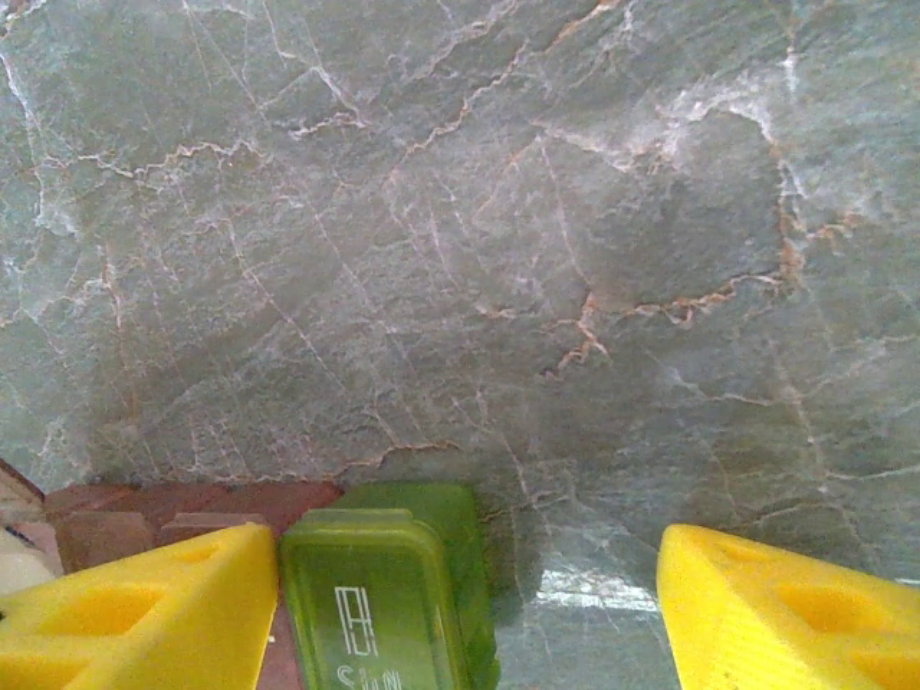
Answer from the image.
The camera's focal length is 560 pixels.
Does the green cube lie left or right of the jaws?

left

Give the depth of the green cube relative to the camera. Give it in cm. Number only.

8.7

